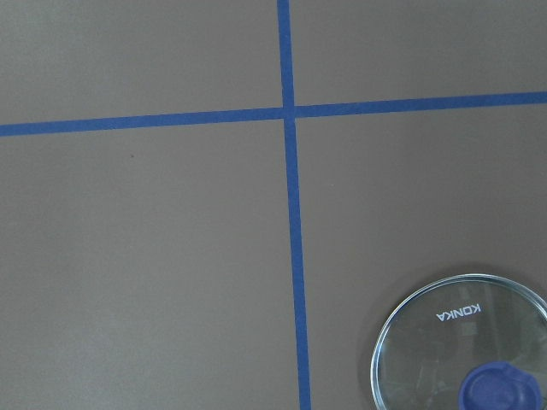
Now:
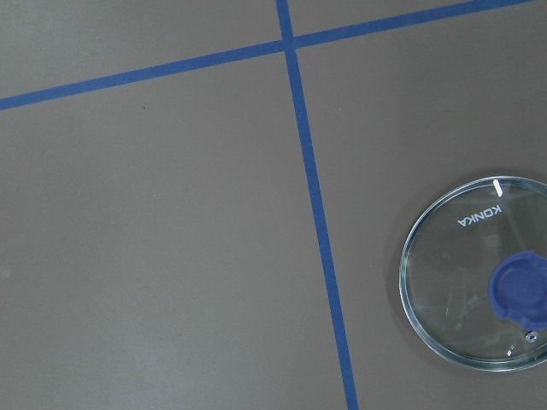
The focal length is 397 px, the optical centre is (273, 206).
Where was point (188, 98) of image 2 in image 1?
[179, 153]
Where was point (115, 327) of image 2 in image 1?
[73, 377]
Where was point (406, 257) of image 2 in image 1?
[381, 342]
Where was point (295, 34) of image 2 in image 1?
[296, 104]
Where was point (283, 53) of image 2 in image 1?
[282, 121]
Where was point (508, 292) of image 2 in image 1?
[478, 399]
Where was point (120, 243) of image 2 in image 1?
[89, 290]
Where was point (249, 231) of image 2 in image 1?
[225, 295]
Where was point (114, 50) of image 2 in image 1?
[109, 93]
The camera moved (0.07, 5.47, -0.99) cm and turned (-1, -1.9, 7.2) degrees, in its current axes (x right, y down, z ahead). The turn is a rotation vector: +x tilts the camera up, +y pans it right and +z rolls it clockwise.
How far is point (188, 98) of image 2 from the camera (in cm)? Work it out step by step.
In image 1: (179, 153)
Lens distortion: small
With the camera's turn undone = (179, 153) rotated by (1, 1.9, -7.2) degrees = (186, 158)
Disparity in y = 158 - 98 = 60 px
Pixels from centre = 158 - 206 = -48 px
Depth = (focal length × move down - pixels from centre × move ahead) / disparity = (397 × 5.47 - (-48) × (-0.99)) / 60 = (2171.59 - 47.52) / 60 = 2124.07 / 60 = 35.4 cm
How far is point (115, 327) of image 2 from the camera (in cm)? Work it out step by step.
In image 1: (73, 377)
Lens distortion: small
With the camera's turn undone = (73, 377) rotated by (1, 1.9, -7.2) degrees = (113, 389)
Disparity in y = 389 - 327 = 62 px
Pixels from centre = 389 - 206 = 183 px
Depth = (focal length × move down - pixels from centre × move ahead) / disparity = (397 × 5.47 - 183 × (-0.99)) / 62 = (2171.59 - (-181.17)) / 62 = 2352.76 / 62 = 37.9 cm
